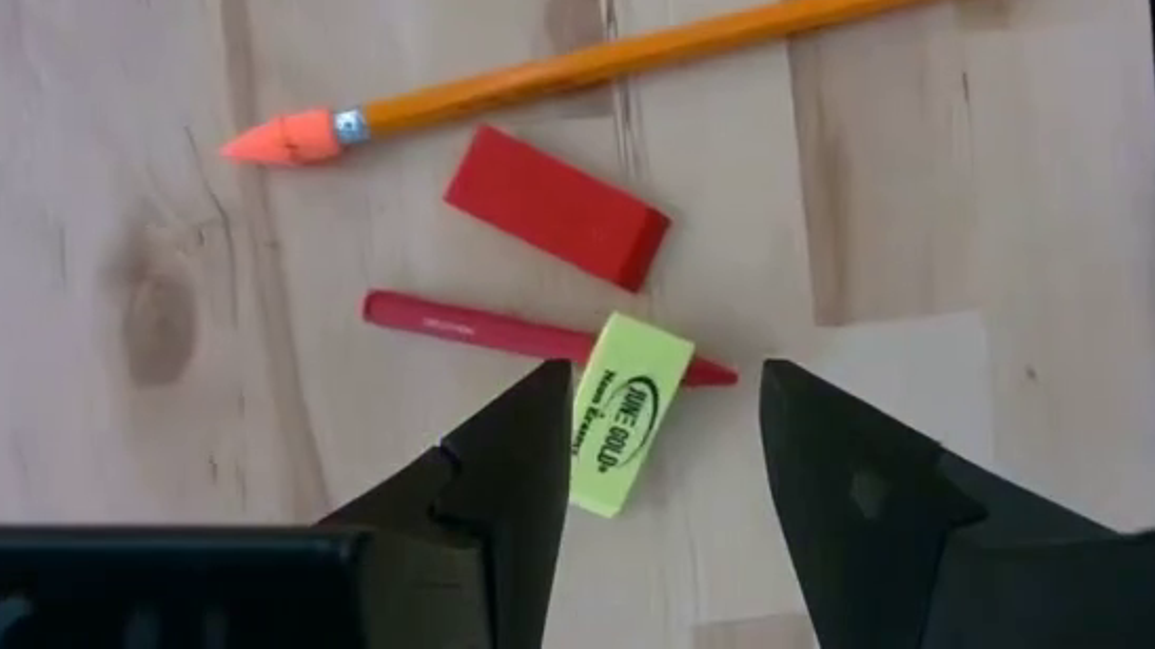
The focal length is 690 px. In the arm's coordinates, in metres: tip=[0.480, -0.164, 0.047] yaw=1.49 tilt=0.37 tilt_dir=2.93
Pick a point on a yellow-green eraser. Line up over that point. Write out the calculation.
Yellow-green eraser: pixel (627, 443)
Going straight down, the gripper lands at: (653, 365)
Offset right in the image ≈ -0.006 m
Offset up in the image ≈ -0.018 m
Image right, in the arm's axes = (cos(yaw), sin(yaw)) = (cos(1.49), sin(1.49)) = (0.081, 0.997)
Image up, in the arm's axes = (-sin(yaw), cos(yaw)) = (-0.997, 0.081)
Move = offset right × image right + offset up × image up = -0.006 × (0.081, 0.997) + (-0.018) × (-0.997, 0.081) = (0.017, -0.007) m
New position = tip + move = (0.480, -0.164) + (0.017, -0.007) = (0.497, -0.171) m
Length of the move = √(0.017² + (-0.007)²) = 0.018 m
Lined up before the move (within 0.02 m)? 0.018 < 0.02, so yes
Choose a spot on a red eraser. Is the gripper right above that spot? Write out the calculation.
Red eraser: pixel (555, 207)
Going straight down, the gripper lands at: (653, 365)
Offset right in the image ≈ -0.022 m
Offset up in the image ≈ 0.036 m
Image right, in the arm's axes = (cos(yaw), sin(yaw)) = (cos(1.49), sin(1.49)) = (0.081, 0.997)
Image up, in the arm's axes = (-sin(yaw), cos(yaw)) = (-0.997, 0.081)
Move = offset right × image right + offset up × image up = -0.022 × (0.081, 0.997) + 0.036 × (-0.997, 0.081) = (-0.038, -0.019) m
New position = tip + move = (0.480, -0.164) + (-0.038, -0.019) = (0.442, -0.183) m
Length of the move = √((-0.038)² + (-0.019)²) = 0.042 m
Lined up (within 0.02 m)? 0.042 ≥ 0.02, so no
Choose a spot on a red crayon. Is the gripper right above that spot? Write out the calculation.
Red crayon: pixel (464, 327)
Going straight down, the gripper lands at: (653, 365)
Offset right in the image ≈ -0.044 m
Offset up in the image ≈ 0.008 m
Image right, in the arm's axes = (cos(yaw), sin(yaw)) = (cos(1.49), sin(1.49)) = (0.081, 0.997)
Image up, in the arm's axes = (-sin(yaw), cos(yaw)) = (-0.997, 0.081)
Move = offset right × image right + offset up × image up = -0.044 × (0.081, 0.997) + 0.008 × (-0.997, 0.081) = (-0.012, -0.043) m
New position = tip + move = (0.480, -0.164) + (-0.012, -0.043) = (0.468, -0.207) m
Length of the move = √((-0.012)² + (-0.043)²) = 0.045 m
Lined up (within 0.02 m)? 0.045 ≥ 0.02, so no
